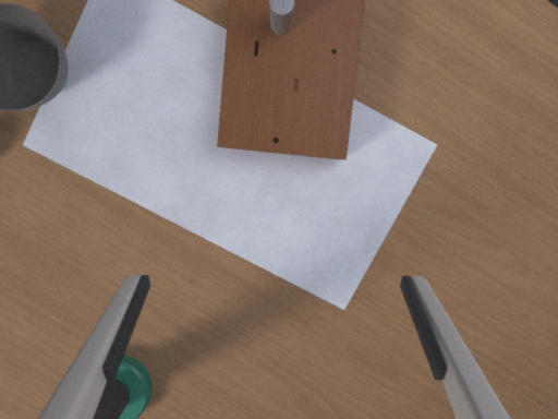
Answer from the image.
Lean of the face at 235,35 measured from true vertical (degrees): 90 degrees
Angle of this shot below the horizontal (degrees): 83 degrees
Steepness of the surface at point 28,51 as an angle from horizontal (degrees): 0 degrees
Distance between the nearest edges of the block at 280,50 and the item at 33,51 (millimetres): 171 mm
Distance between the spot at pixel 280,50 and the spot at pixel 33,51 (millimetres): 297 mm
